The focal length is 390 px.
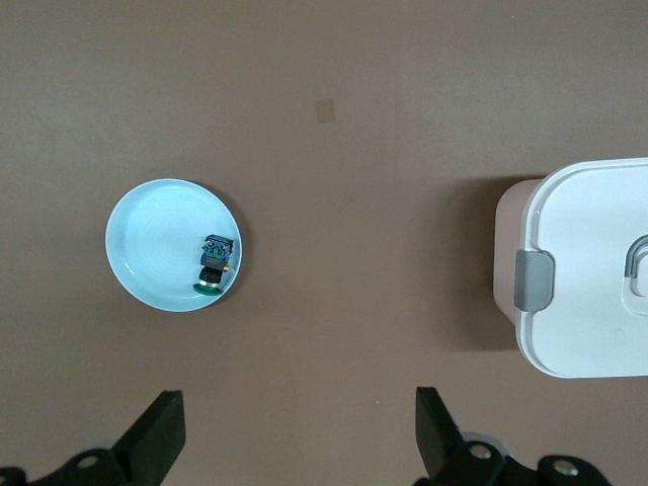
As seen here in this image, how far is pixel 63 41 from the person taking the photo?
0.50 meters

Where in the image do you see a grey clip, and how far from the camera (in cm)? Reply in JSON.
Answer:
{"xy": [536, 278], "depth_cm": 40.4}

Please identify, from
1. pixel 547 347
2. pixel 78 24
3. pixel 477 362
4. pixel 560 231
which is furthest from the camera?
pixel 477 362

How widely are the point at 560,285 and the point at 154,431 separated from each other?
0.41 meters

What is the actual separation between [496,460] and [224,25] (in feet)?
1.79

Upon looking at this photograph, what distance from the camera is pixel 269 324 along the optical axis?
576mm

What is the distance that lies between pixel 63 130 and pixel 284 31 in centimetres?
32.0

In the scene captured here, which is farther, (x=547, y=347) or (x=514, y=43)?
(x=514, y=43)

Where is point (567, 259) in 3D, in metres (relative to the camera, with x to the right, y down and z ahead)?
(0.248, 0.013, 0.402)

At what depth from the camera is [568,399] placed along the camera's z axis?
60.5cm

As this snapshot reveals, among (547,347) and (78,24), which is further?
(78,24)

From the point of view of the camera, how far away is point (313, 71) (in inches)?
19.88

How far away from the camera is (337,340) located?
1.910ft

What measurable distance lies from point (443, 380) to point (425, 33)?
489mm

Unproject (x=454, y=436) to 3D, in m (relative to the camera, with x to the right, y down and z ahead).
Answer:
(0.037, 0.056, 0.114)

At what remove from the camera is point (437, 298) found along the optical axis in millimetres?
570

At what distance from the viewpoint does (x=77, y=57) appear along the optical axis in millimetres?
500

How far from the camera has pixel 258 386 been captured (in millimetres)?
597
